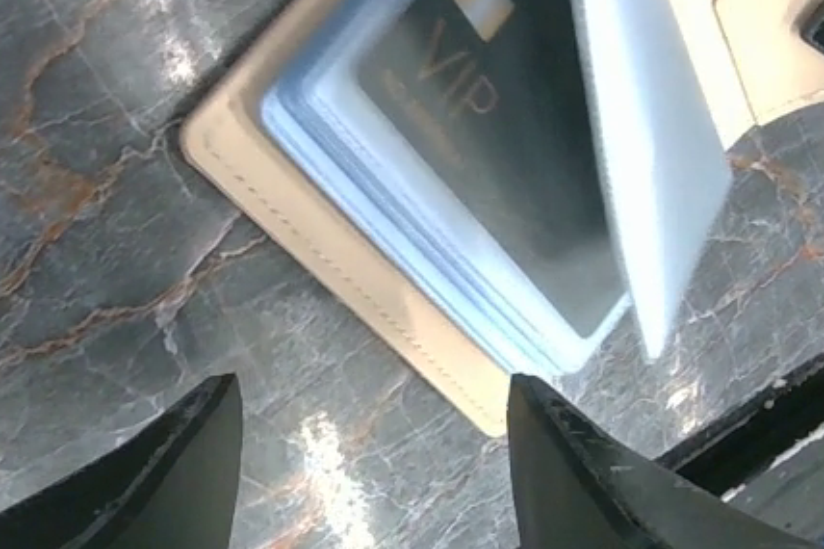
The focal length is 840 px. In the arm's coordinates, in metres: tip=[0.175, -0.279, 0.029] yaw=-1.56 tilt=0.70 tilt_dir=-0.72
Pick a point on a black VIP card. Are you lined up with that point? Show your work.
Black VIP card: at (470, 68)
Where the gripper would land if lowered vertically: (320, 350)
Error right in the image ~ 0.024 m
Error up in the image ~ 0.056 m
Image right, in the arm's axes = (cos(yaw), sin(yaw)) = (cos(-1.56), sin(-1.56)) = (0.011, -1.000)
Image up, in the arm's axes = (-sin(yaw), cos(yaw)) = (1.000, 0.011)
Move = error right * image right + error up * image up = 0.024 * (0.011, -1.000) + 0.056 * (1.000, 0.011) = (0.056, -0.023) m
Target = tip + move = (0.175, -0.279) + (0.056, -0.023) = (0.231, -0.302) m
Distance to move = sqrt(0.056**2 + (-0.023)**2) = 0.061 m
Lined up (within 0.02 m)? 0.061 >= 0.02, so no
